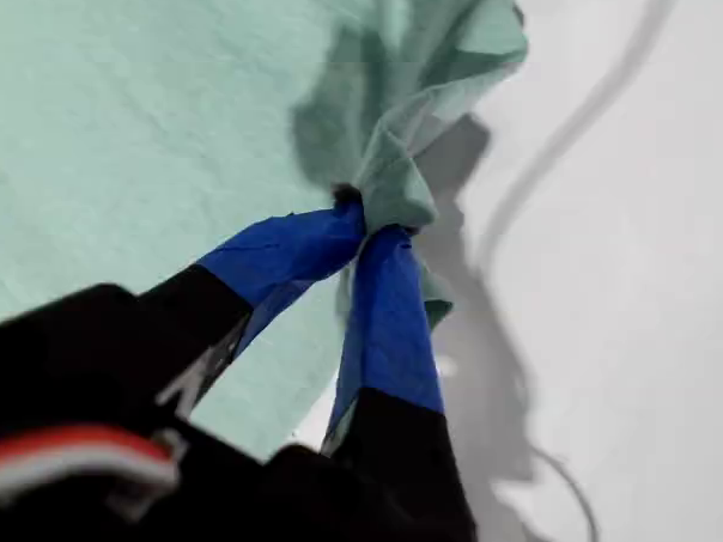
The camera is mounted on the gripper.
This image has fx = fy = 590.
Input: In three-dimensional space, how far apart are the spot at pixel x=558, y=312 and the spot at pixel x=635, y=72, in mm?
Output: That's roughly 106 mm.
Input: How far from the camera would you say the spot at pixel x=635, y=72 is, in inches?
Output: About 9.5 in from the camera.
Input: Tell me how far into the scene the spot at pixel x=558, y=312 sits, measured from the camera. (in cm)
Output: Roughly 26.9 cm.
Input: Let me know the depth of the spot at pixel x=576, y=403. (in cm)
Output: Depth: 28.1 cm.
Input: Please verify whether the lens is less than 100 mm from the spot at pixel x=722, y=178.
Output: No.
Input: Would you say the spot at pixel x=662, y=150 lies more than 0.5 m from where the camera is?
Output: No.
